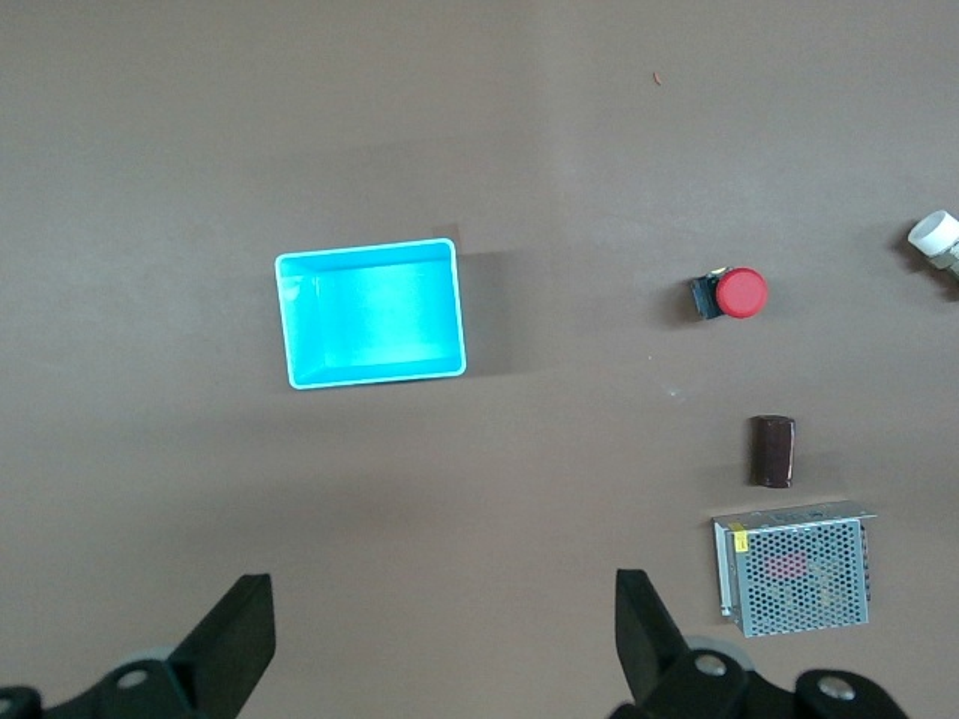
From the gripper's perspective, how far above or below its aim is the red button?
9.5 cm up in the wrist view.
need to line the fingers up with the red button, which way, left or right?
Right, that's it.
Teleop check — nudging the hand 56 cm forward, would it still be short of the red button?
no
